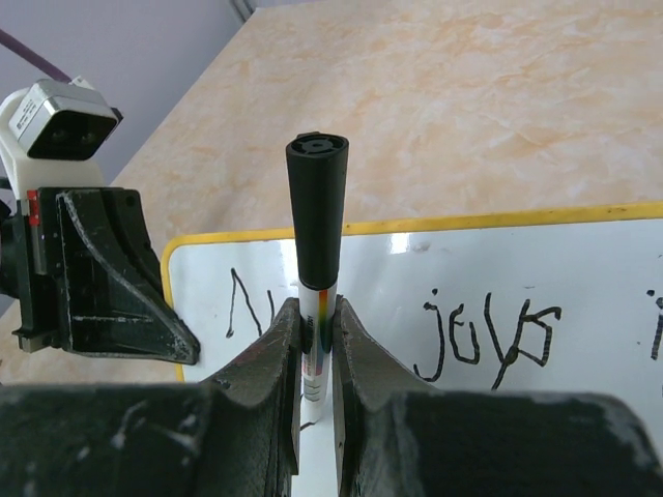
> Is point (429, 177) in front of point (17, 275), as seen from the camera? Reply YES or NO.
NO
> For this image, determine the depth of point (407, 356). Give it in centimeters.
Point (407, 356) lies at roughly 18 centimeters from the camera.
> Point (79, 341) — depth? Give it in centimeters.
The depth of point (79, 341) is 25 centimeters.
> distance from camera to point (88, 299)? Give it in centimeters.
Relative to the camera, point (88, 299) sits at a depth of 25 centimeters.
